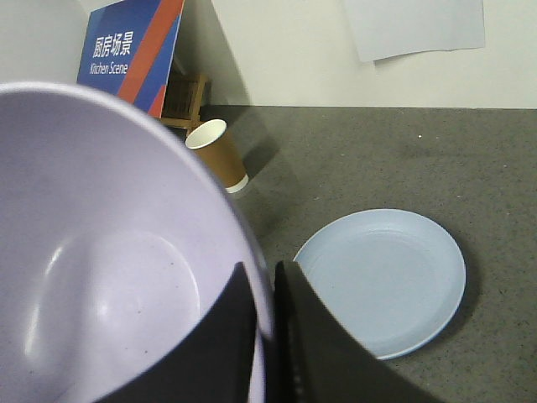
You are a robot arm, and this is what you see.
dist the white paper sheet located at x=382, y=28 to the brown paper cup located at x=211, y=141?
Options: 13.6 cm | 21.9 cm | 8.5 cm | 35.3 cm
35.3 cm
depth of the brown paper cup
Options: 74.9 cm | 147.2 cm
74.9 cm
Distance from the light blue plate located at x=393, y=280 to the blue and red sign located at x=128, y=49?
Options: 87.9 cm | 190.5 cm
87.9 cm
